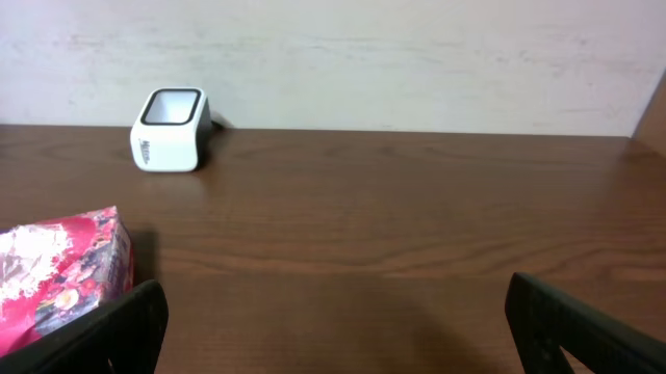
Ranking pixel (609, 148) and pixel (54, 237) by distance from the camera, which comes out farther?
It would be pixel (609, 148).
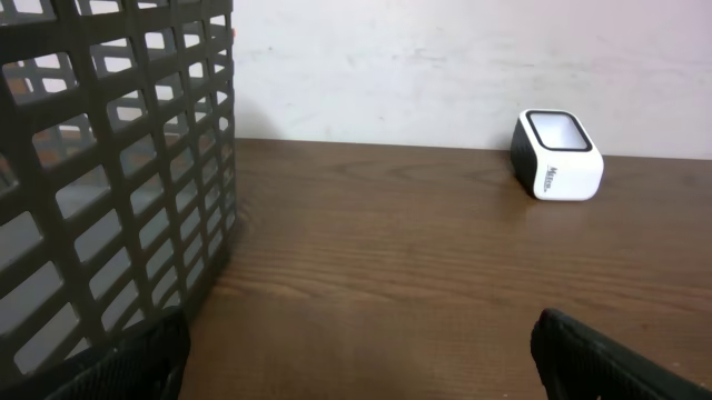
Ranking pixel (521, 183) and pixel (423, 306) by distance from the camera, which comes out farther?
It would be pixel (521, 183).
